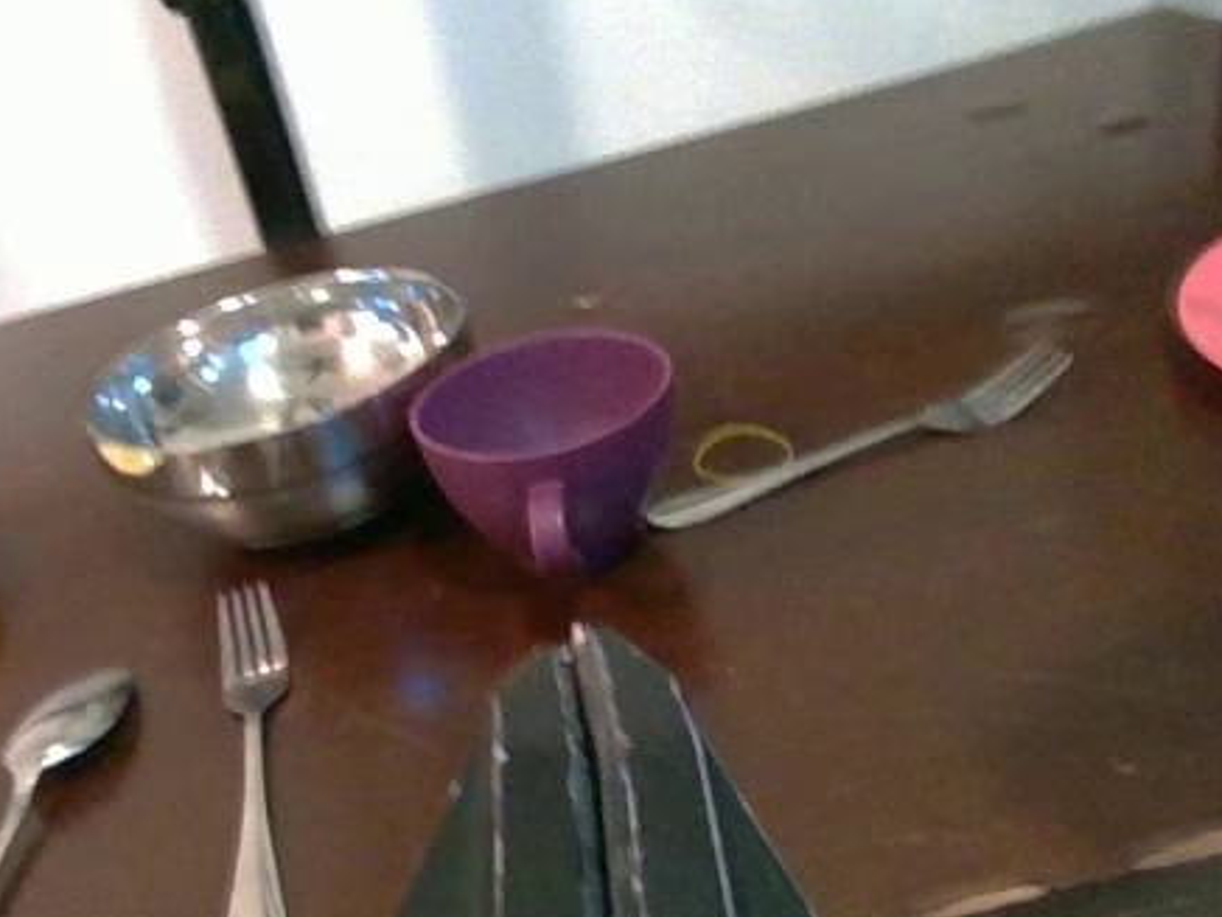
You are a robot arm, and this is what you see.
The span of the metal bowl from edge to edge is 133 mm.
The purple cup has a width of 84 mm.
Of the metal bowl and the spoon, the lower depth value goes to the spoon.
